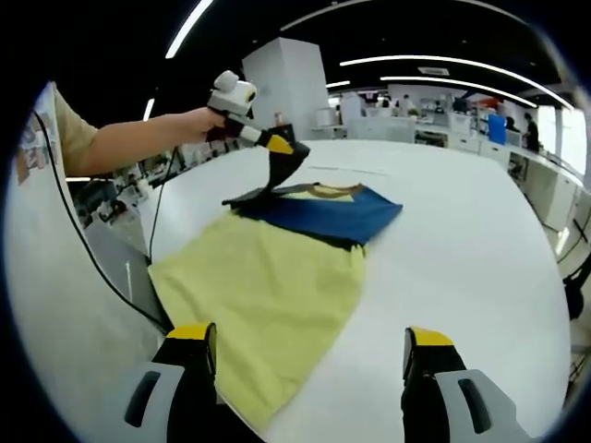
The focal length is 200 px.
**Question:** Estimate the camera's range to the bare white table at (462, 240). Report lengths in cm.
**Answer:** 21.9

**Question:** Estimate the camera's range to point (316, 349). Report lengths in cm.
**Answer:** 15.2

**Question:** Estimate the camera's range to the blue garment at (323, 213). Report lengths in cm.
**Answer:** 34.2

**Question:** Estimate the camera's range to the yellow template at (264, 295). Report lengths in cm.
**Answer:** 21.6

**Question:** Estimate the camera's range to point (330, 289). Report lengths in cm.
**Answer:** 20.5

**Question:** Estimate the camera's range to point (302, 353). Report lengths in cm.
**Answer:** 15.0

